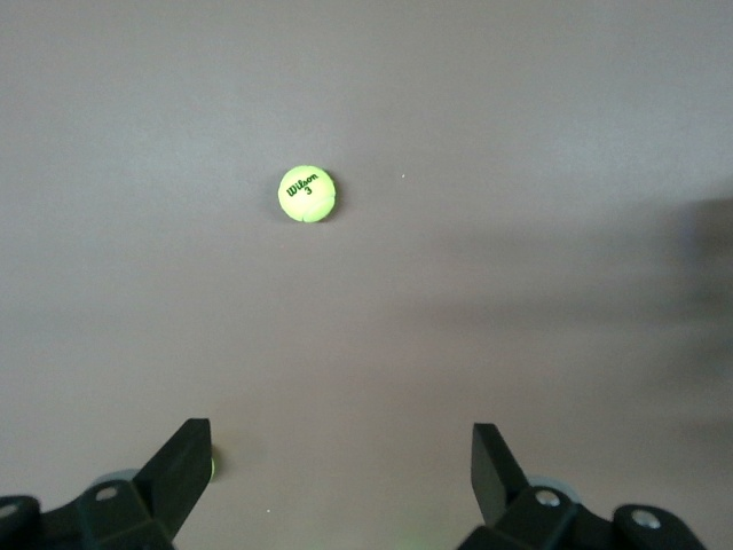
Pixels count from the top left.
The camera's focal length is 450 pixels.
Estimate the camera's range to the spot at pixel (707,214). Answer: 57.8 cm
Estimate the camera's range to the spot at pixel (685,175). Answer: 56.9 cm
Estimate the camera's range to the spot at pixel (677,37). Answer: 53.9 cm
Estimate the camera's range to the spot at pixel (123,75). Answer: 55.4 cm
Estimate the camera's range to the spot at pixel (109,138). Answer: 56.9 cm
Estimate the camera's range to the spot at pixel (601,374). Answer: 62.1 cm
